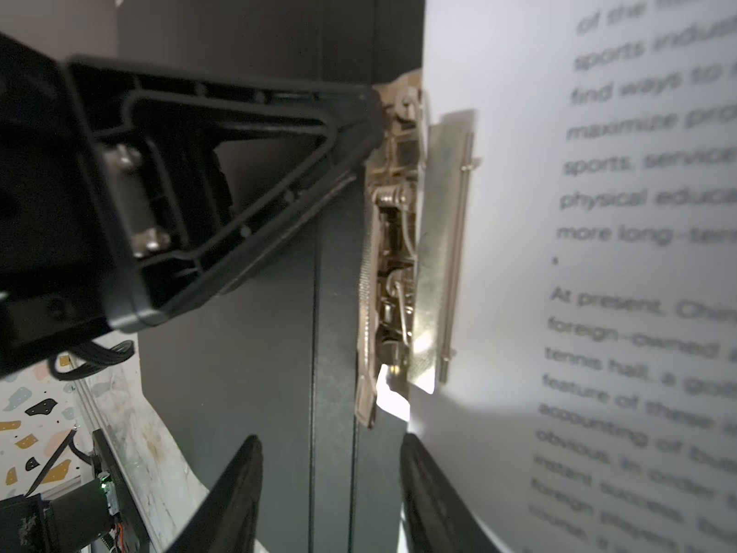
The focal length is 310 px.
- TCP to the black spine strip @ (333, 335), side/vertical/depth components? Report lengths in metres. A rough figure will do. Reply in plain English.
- You'd move 0.00 metres to the right, 0.01 metres up and 0.04 metres forward.
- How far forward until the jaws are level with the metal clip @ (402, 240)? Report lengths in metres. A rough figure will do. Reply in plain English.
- 0.03 metres forward.
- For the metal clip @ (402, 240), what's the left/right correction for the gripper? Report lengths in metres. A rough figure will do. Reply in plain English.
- Maybe 0.02 metres to the right.
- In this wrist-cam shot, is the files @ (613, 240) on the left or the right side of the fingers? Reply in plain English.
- Right, as far as I can tell.
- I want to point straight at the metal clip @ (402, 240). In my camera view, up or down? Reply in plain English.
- Shift up.
